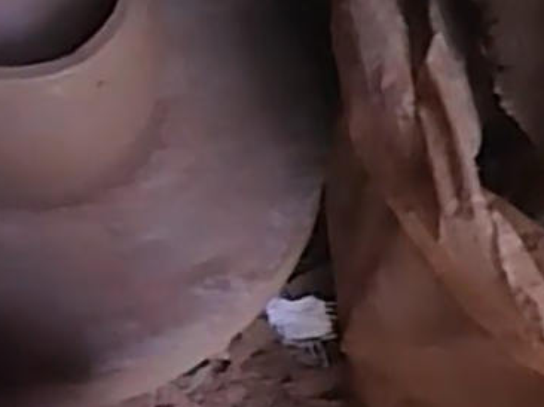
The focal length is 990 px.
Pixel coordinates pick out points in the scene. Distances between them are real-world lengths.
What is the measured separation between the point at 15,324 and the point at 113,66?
15.1cm

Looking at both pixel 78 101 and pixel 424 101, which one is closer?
pixel 424 101

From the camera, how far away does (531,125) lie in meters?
0.403

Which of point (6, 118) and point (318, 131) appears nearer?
point (6, 118)

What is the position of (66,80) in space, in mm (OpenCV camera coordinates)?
(-102, -61, 486)

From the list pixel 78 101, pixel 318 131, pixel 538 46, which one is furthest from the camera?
pixel 318 131

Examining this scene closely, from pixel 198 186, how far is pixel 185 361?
0.354 ft

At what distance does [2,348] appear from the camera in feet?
1.736

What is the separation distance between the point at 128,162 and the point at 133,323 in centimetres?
10.3

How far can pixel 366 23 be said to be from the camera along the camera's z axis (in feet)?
1.456

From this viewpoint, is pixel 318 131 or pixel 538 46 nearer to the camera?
pixel 538 46

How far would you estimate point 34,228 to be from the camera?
55.7cm

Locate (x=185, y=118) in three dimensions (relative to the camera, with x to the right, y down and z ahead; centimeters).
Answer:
(-5.4, -5.3, 61.1)

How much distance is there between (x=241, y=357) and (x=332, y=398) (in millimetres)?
70

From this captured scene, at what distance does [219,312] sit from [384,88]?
181 mm

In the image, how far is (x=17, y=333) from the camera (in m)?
0.530

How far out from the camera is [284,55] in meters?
0.646

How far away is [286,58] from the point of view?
0.644 m

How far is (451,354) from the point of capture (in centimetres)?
54.9

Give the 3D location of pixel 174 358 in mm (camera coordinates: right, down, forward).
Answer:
(-54, 86, 544)

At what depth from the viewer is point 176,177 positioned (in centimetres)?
59.2

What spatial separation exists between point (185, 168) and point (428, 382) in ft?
0.630

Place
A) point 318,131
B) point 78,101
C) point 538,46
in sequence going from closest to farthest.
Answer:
1. point 538,46
2. point 78,101
3. point 318,131
